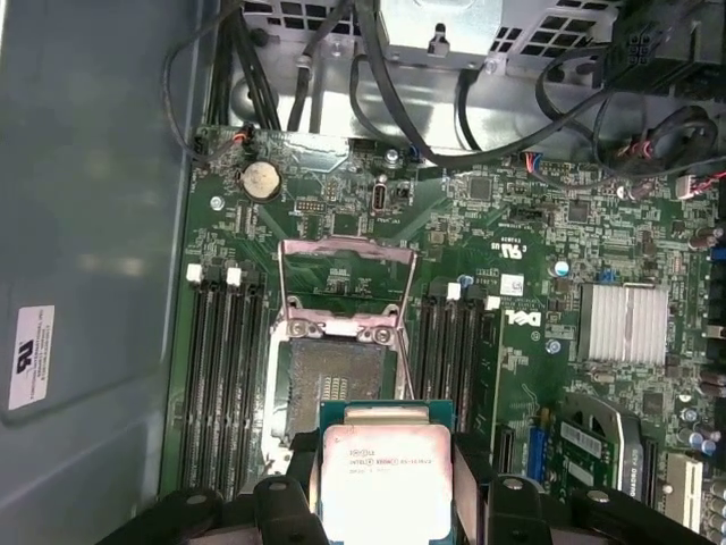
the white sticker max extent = 3.1 cm
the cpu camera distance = 14.4 cm
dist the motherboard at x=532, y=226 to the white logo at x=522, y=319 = 5.4 cm
